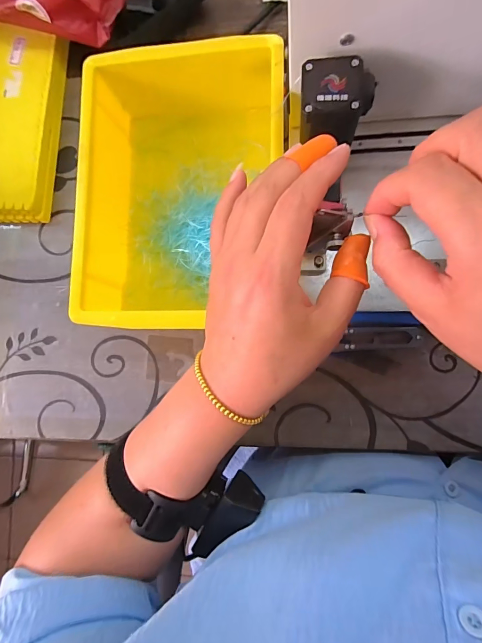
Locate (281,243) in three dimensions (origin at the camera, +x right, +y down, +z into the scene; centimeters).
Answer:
(2.0, -3.9, 17.7)

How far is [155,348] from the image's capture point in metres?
0.36

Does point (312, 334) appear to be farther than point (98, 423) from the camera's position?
No

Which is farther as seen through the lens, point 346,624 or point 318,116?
point 318,116

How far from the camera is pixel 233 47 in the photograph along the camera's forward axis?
0.32m

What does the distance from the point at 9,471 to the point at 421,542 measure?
4.493 ft

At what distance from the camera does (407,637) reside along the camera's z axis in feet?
0.52

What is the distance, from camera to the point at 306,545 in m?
0.21

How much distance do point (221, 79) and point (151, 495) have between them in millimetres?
368

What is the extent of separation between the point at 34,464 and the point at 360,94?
133.0 centimetres

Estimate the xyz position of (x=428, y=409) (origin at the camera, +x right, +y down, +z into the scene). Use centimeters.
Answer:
(16.8, 7.9, 31.6)

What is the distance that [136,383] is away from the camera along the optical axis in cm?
35.5

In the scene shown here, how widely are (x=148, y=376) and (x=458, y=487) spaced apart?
0.29 m

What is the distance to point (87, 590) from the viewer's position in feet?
0.76

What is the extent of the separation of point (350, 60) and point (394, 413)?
0.28m

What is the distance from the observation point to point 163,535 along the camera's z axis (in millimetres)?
248

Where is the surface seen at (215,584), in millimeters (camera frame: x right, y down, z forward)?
(-14, 146, 195)

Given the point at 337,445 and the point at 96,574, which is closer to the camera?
the point at 96,574

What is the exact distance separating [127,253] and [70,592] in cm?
28.2

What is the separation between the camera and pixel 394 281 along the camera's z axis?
18.0cm

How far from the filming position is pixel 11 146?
14.61 inches

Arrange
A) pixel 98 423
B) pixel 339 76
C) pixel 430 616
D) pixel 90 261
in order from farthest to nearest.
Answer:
pixel 98 423 → pixel 90 261 → pixel 339 76 → pixel 430 616

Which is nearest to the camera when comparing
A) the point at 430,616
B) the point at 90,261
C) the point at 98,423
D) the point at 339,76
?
the point at 430,616
